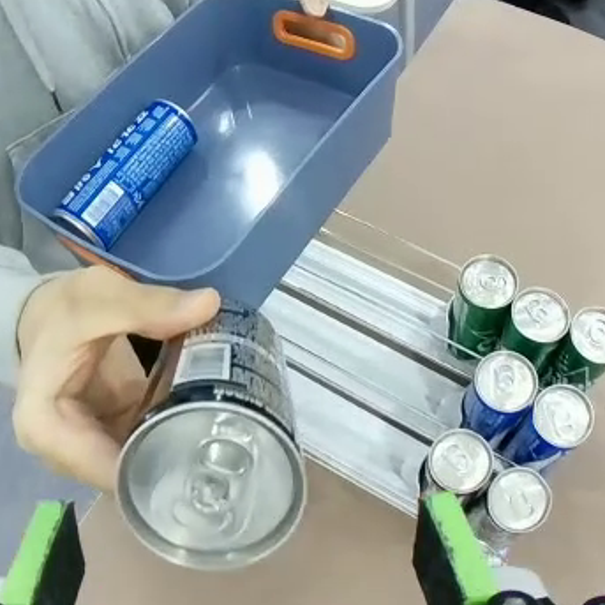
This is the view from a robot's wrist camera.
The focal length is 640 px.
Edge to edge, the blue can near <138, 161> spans 0.050 metres.
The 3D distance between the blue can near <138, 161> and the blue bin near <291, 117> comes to 0.147 metres.
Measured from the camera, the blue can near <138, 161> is 0.487 metres away.
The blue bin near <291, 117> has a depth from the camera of 0.543 metres.
